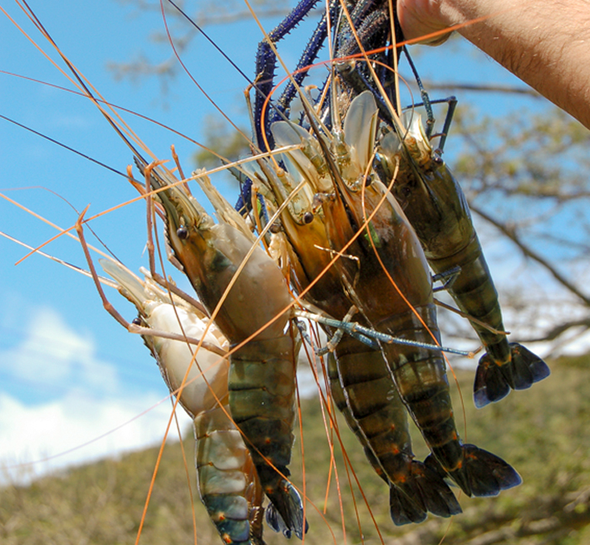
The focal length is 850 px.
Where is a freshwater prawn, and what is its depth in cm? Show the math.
Position in the image: (461, 252)
Edge pixels: (406, 115), (516, 389)
Size in the image = √((516 - 406)² + (389 - 115)²) = 295 px
Real size ≈ 17.1 cm
Distance from the camera = focal length · real size / size in the image = 850 · 17.1 / 295 = 49.3 cm
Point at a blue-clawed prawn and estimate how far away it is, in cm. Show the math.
Position in the image: (352, 356)
Edge pixels: (276, 124), (419, 519)
Size in the image = √((419 - 276)² + (519 - 124)²) = 420 px
Real size ≈ 22.9 cm
Distance from the camera = focal length · real size / size in the image = 850 · 22.9 / 420 = 46.3 cm
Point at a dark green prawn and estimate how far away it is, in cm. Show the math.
Position in the image: (389, 301)
Edge pixels: (349, 109), (472, 494)
Size in the image = √((472 - 349)² + (494 - 109)²) = 404 px
Real size ≈ 21.2 cm
Distance from the camera = focal length · real size / size in the image = 850 · 21.2 / 404 = 44.6 cm
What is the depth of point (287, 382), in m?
0.459
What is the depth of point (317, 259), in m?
0.451
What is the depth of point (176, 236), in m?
0.447
